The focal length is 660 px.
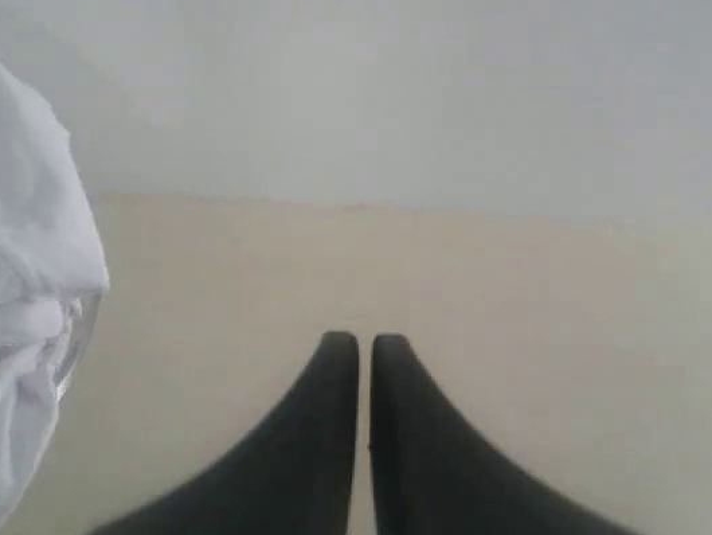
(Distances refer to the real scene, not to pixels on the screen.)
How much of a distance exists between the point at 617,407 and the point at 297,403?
0.561 meters

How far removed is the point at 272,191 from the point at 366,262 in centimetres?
11.7

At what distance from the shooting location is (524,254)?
74.7 cm

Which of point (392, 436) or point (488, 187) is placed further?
point (488, 187)

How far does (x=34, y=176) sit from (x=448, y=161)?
40.7cm

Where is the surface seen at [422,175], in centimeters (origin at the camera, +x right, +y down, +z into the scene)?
(7.0, -9.7, 69.3)

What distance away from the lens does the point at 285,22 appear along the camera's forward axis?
543 mm

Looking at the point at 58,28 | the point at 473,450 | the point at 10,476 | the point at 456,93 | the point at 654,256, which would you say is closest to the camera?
the point at 473,450

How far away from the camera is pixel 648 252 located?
0.829 metres

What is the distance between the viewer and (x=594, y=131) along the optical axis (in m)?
0.717

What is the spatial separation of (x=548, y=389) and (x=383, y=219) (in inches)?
10.14

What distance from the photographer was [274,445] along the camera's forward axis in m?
0.077

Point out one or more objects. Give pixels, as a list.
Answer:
- shirt (2,340)

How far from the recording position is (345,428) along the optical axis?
0.264 ft

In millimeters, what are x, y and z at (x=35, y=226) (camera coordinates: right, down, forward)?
(-192, -25, 405)

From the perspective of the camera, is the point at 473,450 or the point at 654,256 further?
the point at 654,256

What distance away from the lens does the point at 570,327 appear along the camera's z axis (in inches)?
25.96

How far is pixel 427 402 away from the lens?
88 mm
